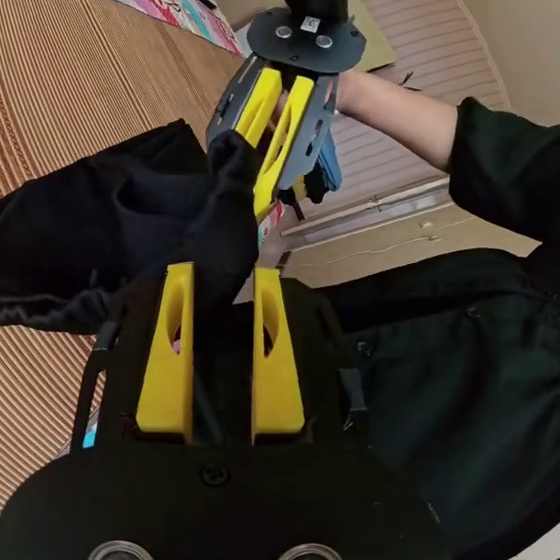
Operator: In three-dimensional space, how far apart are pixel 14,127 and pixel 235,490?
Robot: 501 millimeters.
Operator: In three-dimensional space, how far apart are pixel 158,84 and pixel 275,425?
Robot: 818 millimeters.
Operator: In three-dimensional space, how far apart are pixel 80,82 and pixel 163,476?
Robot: 628 millimeters.
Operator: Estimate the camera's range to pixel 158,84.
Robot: 539 millimeters.
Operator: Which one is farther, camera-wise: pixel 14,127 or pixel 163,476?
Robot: Pixel 14,127.
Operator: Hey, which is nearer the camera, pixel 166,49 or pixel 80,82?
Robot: Pixel 80,82.
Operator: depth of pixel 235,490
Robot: 44 millimeters.
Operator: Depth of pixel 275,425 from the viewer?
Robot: 64 millimeters.
